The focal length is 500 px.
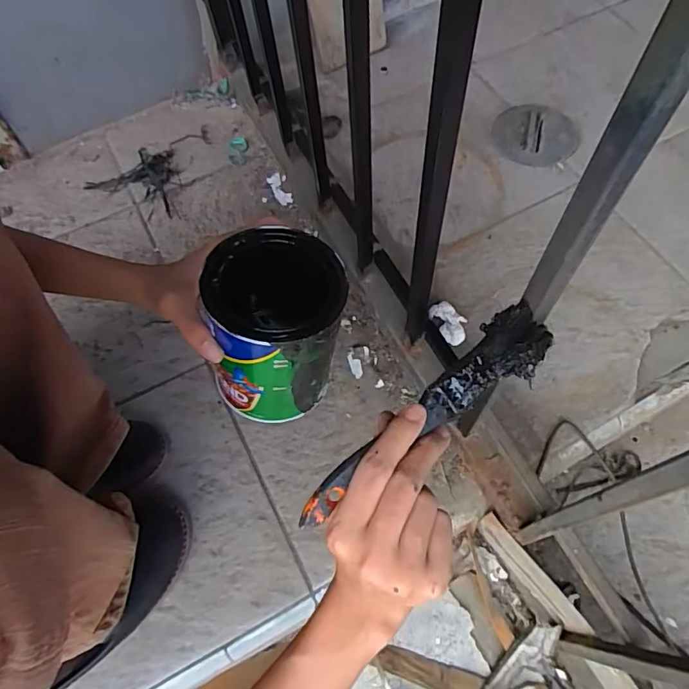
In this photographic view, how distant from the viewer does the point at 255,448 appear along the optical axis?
0.580 metres

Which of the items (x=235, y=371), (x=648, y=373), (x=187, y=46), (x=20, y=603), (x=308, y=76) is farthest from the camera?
(x=187, y=46)

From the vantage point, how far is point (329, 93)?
0.820 metres

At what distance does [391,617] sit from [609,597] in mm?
240

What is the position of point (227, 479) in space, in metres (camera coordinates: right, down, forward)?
(-0.132, 0.152, 0.567)

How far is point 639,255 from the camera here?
0.666m

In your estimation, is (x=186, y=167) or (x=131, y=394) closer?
(x=131, y=394)

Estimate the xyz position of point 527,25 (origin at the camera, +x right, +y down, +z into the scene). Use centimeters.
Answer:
(31.9, -55.5, 87.5)

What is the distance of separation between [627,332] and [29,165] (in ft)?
2.902

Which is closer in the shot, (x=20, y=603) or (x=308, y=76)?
(x=20, y=603)

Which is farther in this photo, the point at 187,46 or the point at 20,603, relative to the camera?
the point at 187,46

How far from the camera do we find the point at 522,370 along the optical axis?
298mm

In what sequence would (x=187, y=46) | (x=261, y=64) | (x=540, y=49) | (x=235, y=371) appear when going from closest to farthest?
(x=235, y=371) < (x=261, y=64) < (x=187, y=46) < (x=540, y=49)

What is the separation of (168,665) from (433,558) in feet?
1.211

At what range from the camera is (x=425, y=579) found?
0.263 m

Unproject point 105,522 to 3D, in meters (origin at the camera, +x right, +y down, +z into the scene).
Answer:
(-0.167, 0.125, 0.353)

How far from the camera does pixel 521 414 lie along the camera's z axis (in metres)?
0.587

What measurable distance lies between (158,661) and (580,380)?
0.543 m

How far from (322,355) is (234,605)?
316 millimetres

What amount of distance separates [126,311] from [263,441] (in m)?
0.261

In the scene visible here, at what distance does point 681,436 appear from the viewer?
68.8cm

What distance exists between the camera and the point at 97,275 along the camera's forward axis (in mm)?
392

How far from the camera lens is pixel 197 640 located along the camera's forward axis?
49.8 cm
